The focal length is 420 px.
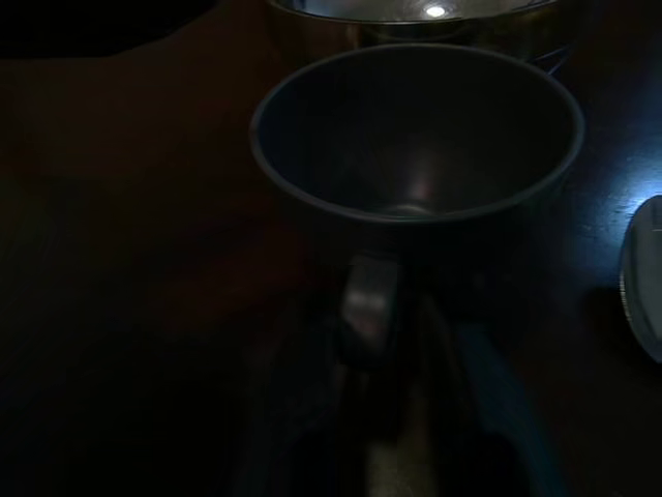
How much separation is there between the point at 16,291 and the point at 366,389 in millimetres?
161

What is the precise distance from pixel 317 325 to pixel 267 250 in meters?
0.10

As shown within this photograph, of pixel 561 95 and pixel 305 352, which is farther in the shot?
pixel 561 95

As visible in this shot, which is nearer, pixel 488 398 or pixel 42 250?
pixel 488 398

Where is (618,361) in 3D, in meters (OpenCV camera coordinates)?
(0.092, 0.038, 0.133)

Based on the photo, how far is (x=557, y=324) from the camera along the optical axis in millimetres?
143

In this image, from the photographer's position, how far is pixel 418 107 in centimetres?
16.0

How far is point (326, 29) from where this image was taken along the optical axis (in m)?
0.19

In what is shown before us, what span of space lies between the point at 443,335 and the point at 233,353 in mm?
90

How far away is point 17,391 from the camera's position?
14.9cm

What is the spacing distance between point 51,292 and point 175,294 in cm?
5.8

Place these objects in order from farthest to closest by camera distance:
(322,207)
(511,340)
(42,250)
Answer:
(42,250) > (511,340) > (322,207)

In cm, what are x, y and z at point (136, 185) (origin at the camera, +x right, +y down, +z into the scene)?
(-10.7, -3.1, 22.6)

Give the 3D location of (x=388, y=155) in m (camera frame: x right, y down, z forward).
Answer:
(0.023, -0.035, 0.170)

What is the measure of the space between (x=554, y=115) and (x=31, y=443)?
195 mm

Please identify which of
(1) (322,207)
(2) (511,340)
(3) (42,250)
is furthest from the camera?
(3) (42,250)

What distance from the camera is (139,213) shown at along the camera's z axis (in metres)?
0.21

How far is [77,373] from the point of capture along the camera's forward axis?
0.15 meters

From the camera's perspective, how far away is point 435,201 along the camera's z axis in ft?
0.56

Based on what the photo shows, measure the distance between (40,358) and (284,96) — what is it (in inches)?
5.29

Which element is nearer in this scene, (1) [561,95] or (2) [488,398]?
(2) [488,398]

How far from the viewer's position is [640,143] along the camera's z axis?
0.20m

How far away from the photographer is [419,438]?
4.83 inches
